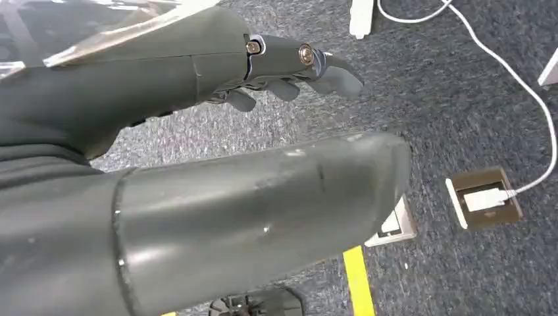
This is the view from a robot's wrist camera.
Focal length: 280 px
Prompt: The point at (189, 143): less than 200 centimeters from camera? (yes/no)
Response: yes

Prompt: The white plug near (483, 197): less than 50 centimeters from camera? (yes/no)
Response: no

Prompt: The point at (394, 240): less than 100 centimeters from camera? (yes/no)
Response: yes

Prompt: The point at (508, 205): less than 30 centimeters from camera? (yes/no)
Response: no

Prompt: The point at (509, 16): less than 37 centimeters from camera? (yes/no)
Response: no

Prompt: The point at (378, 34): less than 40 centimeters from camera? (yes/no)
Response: no

